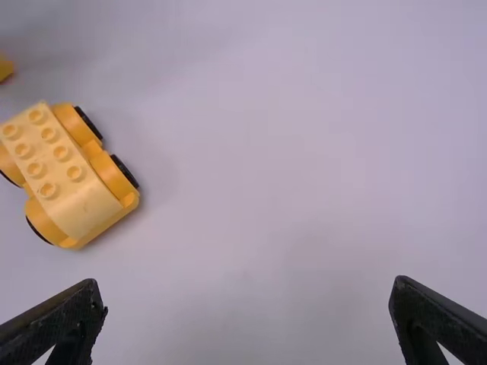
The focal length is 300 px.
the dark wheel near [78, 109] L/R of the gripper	left
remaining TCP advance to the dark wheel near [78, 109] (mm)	126
